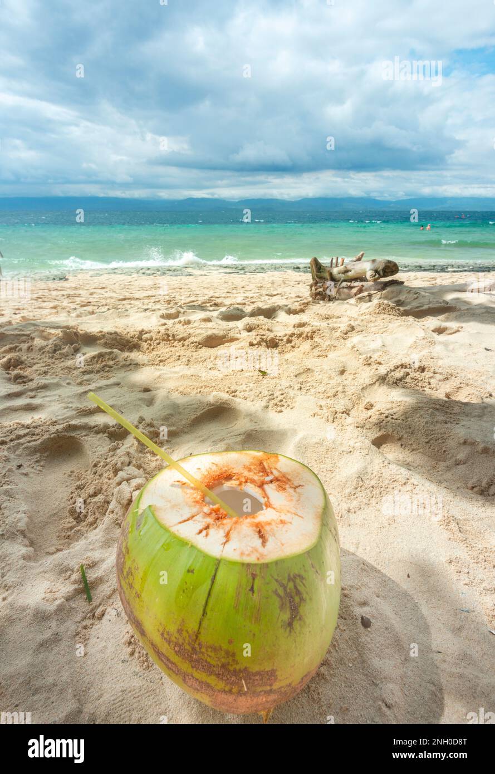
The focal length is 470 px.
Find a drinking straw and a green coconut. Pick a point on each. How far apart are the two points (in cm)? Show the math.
Drinking straw: at (162, 454), depth ≈ 38.6 cm
Green coconut: at (233, 577), depth ≈ 33.2 cm
Gap in the image plane ≈ 9.8 cm
Depth gap = 38.6 - 33.2 = 5.4 cm
Straight-line distance = √(gap in the image plane² + depth gap²) = √(9.8² + 5.4²) = 11.2 cm
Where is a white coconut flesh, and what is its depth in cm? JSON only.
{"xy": [251, 488], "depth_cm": 40.4}
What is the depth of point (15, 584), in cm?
48.0
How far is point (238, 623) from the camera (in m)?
0.33
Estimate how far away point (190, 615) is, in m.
0.34
